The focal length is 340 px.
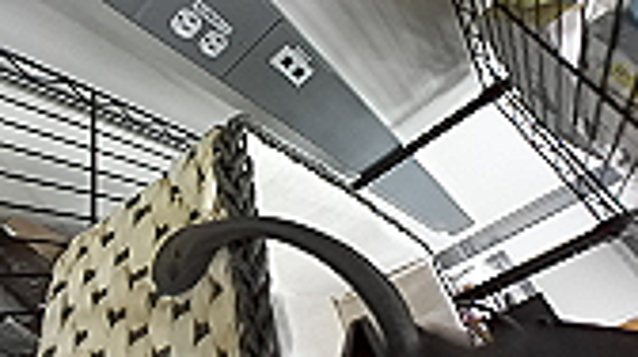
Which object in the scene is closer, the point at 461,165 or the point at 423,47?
the point at 423,47

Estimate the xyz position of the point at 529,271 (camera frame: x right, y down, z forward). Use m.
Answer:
(0.353, 0.138, 0.556)

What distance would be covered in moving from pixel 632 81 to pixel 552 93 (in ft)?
0.591

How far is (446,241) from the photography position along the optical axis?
1592mm

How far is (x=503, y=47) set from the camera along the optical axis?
0.510 meters

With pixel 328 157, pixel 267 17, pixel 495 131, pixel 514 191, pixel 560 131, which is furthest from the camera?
pixel 514 191

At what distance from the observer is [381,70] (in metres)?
0.626

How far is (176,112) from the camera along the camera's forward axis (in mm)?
545

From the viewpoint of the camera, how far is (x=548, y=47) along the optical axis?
37.1cm

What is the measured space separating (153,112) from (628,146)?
0.614 meters

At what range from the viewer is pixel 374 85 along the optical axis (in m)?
0.648

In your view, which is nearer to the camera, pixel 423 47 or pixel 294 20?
pixel 294 20

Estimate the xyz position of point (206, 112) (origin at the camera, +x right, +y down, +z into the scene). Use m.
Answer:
(-0.179, -0.127, 0.567)

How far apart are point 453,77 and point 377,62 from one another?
0.669 ft

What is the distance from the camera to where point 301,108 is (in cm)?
56.7

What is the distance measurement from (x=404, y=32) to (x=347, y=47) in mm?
104

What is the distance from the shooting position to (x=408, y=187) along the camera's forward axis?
942mm

